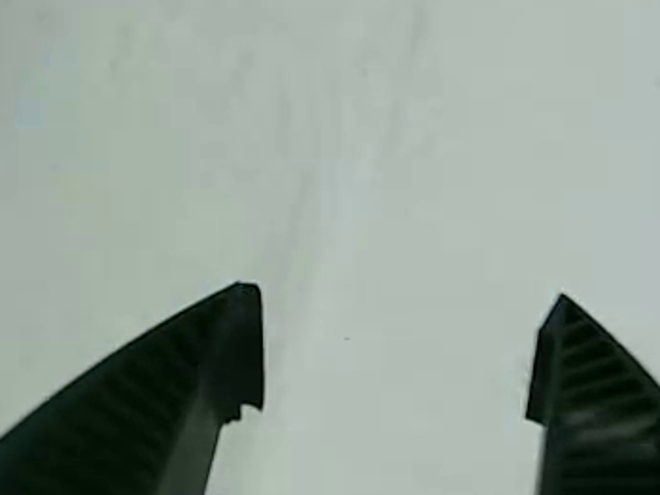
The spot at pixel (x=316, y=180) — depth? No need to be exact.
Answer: About 0.30 m.
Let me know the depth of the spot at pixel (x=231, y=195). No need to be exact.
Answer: About 0.29 m.
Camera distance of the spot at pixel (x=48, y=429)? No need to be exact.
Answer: About 0.10 m.
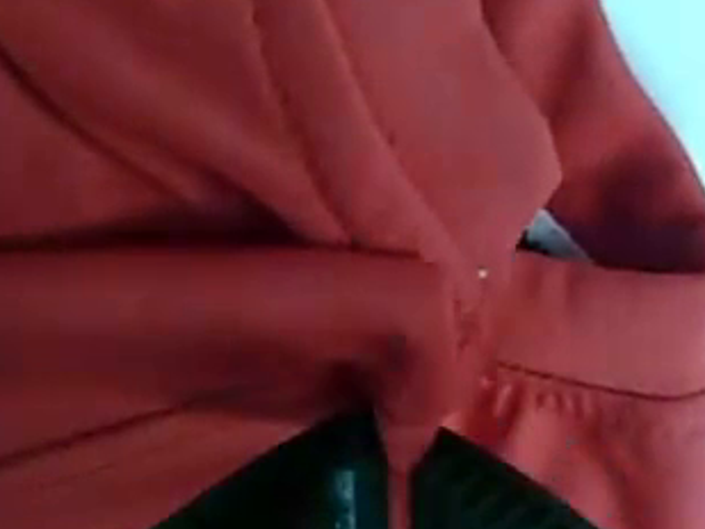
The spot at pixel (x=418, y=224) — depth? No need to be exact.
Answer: About 0.12 m.
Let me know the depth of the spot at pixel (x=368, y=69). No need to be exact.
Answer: About 0.12 m.
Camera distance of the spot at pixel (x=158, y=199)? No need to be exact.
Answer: About 0.13 m.
